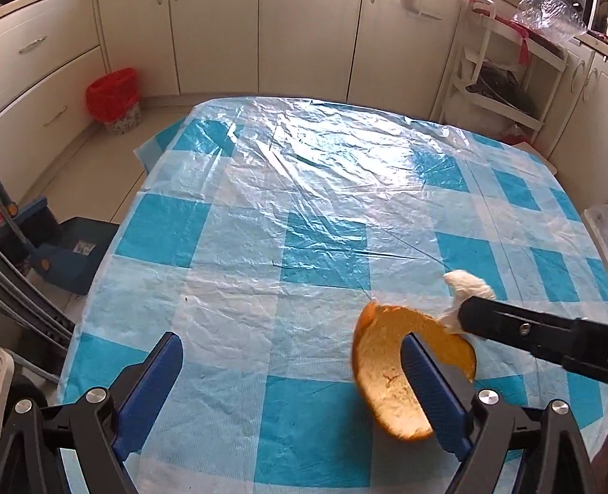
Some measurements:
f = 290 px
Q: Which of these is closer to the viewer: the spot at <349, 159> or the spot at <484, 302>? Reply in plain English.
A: Between the spot at <349, 159> and the spot at <484, 302>, the one that comes first in depth is the spot at <484, 302>.
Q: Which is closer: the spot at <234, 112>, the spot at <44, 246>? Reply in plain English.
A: Of the spot at <234, 112> and the spot at <44, 246>, nearest the camera position is the spot at <234, 112>.
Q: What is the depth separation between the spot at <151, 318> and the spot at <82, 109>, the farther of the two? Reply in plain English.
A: Taking the spot at <151, 318> as the reference, the spot at <82, 109> is farther away by 72.0 cm.
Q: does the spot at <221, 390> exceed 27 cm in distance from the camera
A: No
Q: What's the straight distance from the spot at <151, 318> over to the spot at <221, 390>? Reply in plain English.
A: The actual distance between the spot at <151, 318> and the spot at <221, 390> is close to 5.7 cm.
